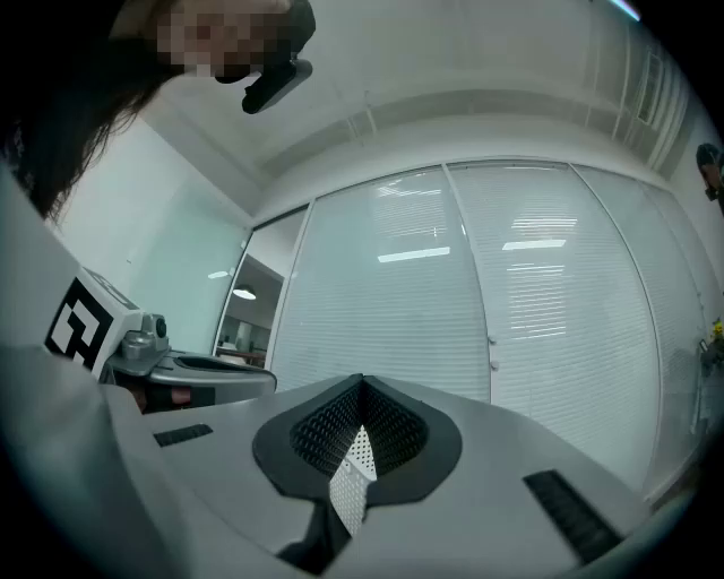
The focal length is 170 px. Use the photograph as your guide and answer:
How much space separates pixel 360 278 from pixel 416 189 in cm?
70.7

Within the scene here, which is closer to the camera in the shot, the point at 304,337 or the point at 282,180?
the point at 304,337

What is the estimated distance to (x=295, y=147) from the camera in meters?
1.79

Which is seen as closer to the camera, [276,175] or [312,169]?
[312,169]

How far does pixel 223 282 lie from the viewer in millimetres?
1361

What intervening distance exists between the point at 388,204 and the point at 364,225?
8.53 inches

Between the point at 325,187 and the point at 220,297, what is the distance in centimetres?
140.8

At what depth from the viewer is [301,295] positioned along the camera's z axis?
0.97m

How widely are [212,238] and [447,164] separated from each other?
2.08 meters

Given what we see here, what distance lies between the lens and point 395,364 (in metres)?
0.65

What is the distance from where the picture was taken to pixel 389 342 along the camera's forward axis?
2.272 feet

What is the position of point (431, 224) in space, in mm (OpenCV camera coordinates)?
(364, -340, 848)

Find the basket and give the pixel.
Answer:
(351, 481)

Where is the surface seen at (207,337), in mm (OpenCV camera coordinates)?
(-1370, 437, 1159)

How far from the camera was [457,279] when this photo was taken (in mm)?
685

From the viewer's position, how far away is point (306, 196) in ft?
4.69

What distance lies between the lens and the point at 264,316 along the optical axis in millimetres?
1522

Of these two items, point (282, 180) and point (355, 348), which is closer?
point (355, 348)
